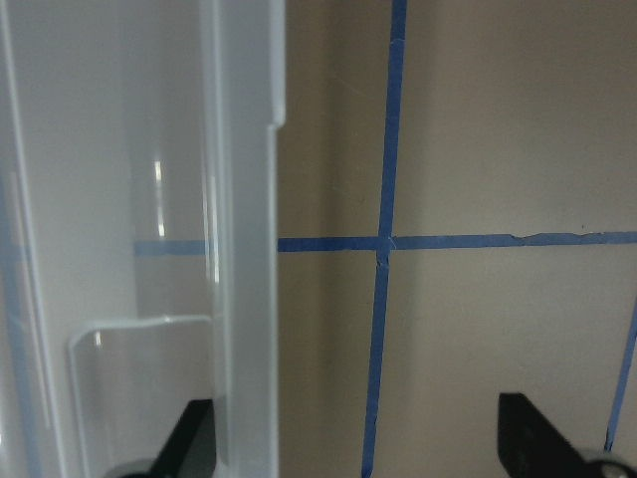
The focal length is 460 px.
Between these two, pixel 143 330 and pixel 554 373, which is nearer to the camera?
pixel 143 330

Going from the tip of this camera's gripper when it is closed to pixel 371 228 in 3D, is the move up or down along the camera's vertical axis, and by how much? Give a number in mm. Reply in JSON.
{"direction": "up", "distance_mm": 65}

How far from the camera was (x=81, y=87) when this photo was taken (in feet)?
0.880

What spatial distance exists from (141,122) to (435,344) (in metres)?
0.265

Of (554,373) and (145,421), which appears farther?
(554,373)

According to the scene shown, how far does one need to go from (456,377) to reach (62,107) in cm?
34.1

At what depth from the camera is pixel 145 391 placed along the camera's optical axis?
32.3 cm

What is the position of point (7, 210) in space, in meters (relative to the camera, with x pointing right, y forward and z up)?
(-0.187, 0.276, 0.017)

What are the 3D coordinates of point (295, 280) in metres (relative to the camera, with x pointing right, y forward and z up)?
(-0.018, 0.327, -0.029)

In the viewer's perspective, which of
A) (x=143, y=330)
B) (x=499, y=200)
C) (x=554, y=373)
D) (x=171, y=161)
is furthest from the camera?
(x=554, y=373)

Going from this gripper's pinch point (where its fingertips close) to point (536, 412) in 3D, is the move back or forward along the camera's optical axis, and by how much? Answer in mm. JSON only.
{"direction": "back", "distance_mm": 31}

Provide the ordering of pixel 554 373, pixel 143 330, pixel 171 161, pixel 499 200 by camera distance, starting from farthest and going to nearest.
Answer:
pixel 554 373 → pixel 499 200 → pixel 143 330 → pixel 171 161

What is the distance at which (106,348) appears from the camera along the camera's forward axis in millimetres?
309

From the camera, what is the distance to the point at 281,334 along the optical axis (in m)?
0.334

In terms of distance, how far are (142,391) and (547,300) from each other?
0.320m

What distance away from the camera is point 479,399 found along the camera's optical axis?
0.389 meters

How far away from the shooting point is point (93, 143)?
27.7cm

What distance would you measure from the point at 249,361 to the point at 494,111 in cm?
25.0

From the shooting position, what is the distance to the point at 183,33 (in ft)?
0.895

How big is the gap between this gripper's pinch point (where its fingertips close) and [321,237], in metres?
0.174

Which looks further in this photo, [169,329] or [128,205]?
[169,329]

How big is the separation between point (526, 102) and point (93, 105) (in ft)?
0.943

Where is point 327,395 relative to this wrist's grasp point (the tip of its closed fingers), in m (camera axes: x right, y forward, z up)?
(-0.006, 0.196, -0.063)

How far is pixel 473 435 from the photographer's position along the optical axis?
1.302 ft

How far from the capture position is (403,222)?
1.095ft

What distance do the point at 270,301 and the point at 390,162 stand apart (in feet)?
0.420

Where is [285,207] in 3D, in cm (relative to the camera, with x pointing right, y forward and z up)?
(-2.4, 31.2, 2.1)
